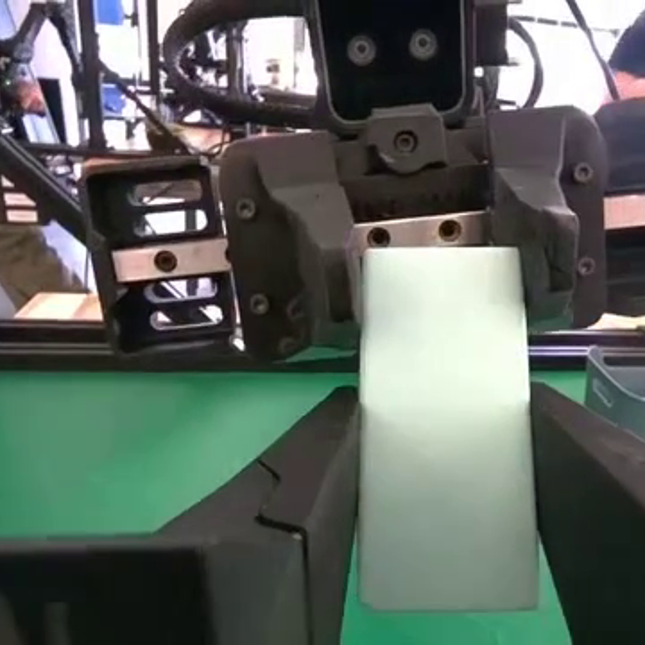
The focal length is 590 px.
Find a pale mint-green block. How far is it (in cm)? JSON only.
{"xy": [447, 520], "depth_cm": 9.4}
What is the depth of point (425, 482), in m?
0.094
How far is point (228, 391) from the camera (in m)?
0.495
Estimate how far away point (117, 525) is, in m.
0.340
